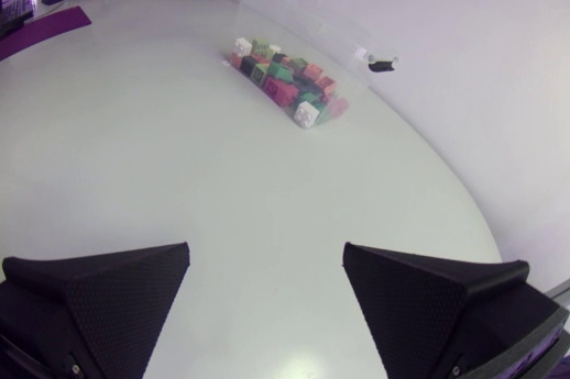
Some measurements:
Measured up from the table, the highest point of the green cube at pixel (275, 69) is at 68mm.
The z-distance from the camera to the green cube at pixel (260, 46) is 386mm.
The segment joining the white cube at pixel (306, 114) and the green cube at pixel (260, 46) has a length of 146mm.
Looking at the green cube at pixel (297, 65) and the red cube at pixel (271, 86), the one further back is the red cube.
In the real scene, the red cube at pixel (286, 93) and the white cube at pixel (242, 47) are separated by 132mm, point to point.
